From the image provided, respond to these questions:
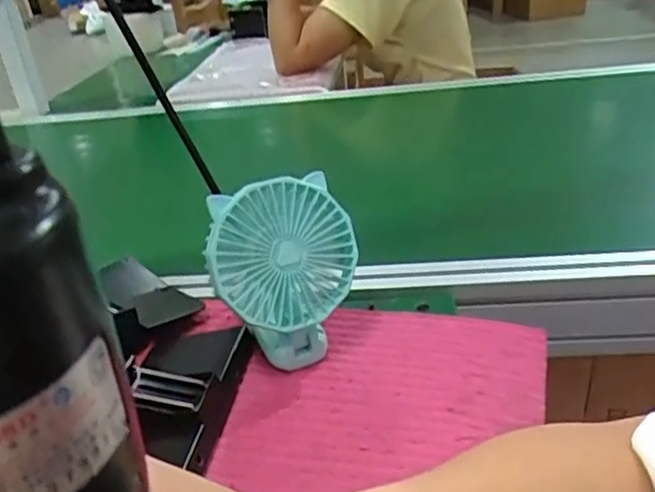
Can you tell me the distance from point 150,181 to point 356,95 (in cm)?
47.6

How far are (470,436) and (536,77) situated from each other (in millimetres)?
824

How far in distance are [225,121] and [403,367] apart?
88.4cm

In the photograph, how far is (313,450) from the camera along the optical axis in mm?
383

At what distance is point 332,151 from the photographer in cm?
119.6

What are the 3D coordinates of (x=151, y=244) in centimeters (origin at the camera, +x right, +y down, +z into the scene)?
(-38.2, -0.3, 140.1)

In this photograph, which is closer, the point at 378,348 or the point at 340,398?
the point at 340,398

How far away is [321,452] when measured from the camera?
38.1 centimetres

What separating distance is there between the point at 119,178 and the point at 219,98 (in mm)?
282

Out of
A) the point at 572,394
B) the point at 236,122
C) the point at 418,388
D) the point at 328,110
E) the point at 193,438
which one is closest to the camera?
the point at 193,438

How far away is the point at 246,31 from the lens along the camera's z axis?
1686 mm

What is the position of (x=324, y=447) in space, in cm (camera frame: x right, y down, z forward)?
(-0.2, 12.0, 38.5)

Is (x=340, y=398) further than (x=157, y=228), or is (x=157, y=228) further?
(x=157, y=228)

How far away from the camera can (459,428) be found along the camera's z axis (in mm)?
390

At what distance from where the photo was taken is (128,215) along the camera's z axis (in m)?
1.354

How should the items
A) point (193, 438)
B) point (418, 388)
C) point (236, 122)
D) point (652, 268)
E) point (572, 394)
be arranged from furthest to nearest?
1. point (236, 122)
2. point (572, 394)
3. point (652, 268)
4. point (418, 388)
5. point (193, 438)

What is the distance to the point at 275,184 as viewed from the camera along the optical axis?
42.2 centimetres

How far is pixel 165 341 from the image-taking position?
0.501m

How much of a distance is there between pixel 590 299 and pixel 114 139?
942 millimetres

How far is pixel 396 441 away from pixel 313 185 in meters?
0.171

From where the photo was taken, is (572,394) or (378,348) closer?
(378,348)

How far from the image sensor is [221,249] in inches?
16.33

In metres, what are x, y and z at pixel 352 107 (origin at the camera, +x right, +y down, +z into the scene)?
(0.041, -0.228, 1.066)
